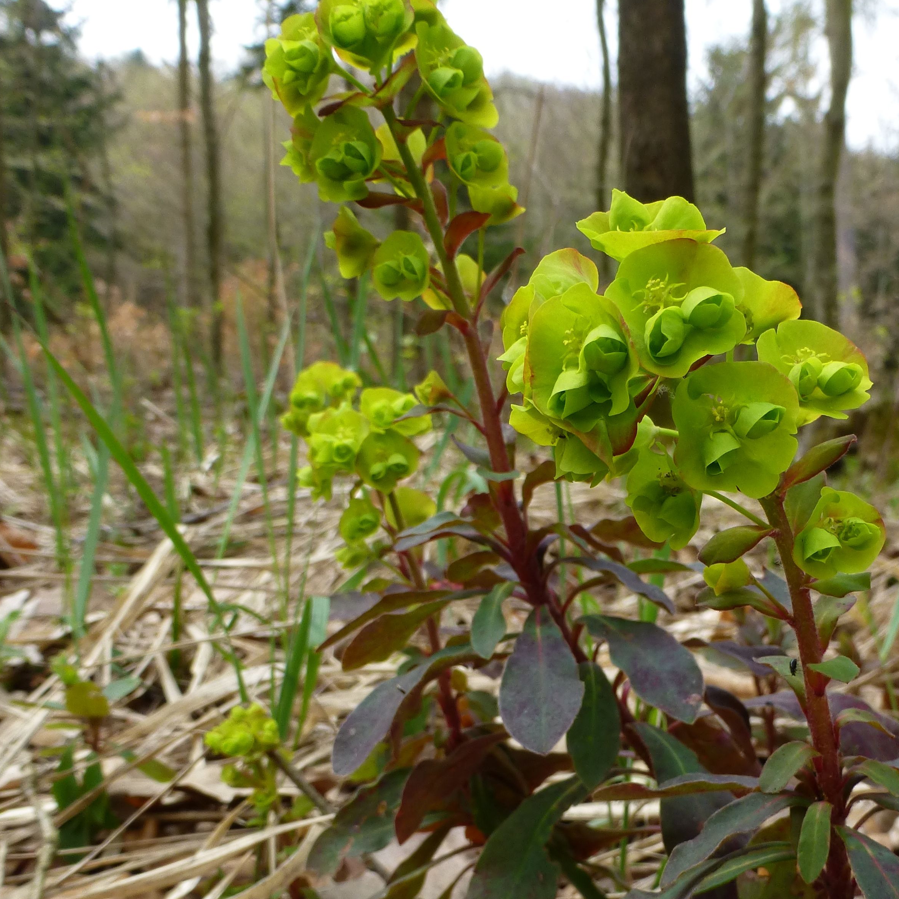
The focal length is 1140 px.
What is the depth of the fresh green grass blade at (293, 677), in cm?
58.0
